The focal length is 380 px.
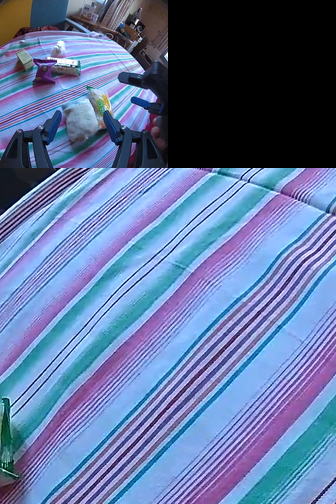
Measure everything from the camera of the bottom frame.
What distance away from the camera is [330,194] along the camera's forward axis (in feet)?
0.789

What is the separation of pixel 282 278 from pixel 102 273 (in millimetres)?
131

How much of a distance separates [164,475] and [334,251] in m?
0.165

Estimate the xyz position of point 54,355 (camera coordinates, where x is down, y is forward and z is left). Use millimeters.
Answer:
(12, 251, 77)

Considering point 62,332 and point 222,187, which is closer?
point 62,332

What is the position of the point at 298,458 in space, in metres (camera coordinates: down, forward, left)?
(0.050, 0.154, -0.059)

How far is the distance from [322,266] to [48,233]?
0.250m

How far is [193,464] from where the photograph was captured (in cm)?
17.2

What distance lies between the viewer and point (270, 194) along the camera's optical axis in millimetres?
261

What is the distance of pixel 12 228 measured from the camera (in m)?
0.389

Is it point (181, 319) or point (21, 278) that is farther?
point (21, 278)

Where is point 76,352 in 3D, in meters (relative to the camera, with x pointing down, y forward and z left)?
(0.010, 0.243, 0.060)

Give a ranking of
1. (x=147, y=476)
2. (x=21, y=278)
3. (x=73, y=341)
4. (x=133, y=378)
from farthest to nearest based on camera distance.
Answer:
1. (x=21, y=278)
2. (x=73, y=341)
3. (x=133, y=378)
4. (x=147, y=476)

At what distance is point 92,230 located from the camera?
31.8 centimetres

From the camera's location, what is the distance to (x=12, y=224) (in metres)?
0.393

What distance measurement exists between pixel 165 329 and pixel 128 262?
0.235 feet

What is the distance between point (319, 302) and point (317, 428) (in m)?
0.071

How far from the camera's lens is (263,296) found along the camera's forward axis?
0.214m

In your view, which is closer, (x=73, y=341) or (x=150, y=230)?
(x=73, y=341)

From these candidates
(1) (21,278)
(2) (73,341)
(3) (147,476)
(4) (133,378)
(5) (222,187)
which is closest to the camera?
(3) (147,476)

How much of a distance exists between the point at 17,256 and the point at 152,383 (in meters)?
0.224

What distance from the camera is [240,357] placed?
196 millimetres

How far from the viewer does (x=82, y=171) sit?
0.419 metres
